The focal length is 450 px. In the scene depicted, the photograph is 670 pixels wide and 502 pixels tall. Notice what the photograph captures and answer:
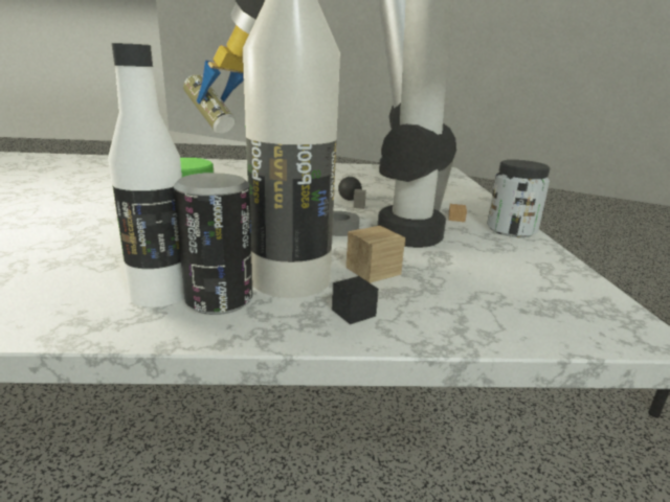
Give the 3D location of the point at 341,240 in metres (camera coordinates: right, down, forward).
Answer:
(0.009, -0.015, 0.618)

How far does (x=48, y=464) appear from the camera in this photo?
1.018 m

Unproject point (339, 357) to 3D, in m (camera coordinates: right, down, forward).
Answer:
(0.004, 0.088, 0.371)

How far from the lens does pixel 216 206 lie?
1.245 ft

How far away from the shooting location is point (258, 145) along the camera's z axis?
41.0 centimetres

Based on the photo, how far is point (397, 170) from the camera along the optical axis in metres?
0.580

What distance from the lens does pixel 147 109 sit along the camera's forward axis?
37.9 centimetres

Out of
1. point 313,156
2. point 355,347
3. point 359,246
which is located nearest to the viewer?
point 355,347

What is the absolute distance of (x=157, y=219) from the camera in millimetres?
401

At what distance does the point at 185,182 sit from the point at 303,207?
10.7 centimetres

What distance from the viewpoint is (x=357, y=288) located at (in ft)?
1.370

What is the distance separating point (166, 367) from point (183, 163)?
0.251m

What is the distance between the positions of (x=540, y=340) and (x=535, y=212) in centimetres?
28.6

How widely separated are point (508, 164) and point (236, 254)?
424mm

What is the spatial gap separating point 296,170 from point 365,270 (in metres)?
0.147

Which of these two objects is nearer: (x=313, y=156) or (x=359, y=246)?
(x=313, y=156)

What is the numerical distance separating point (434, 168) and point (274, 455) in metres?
0.816

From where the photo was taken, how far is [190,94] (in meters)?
0.967

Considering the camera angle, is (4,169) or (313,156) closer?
(313,156)

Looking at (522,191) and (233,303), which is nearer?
(233,303)

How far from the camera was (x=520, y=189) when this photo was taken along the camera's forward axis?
62.5 centimetres

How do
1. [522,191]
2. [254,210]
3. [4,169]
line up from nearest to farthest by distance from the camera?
[254,210] < [522,191] < [4,169]

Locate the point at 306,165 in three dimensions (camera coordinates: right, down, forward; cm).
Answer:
(-2.6, -7.8, 41.0)
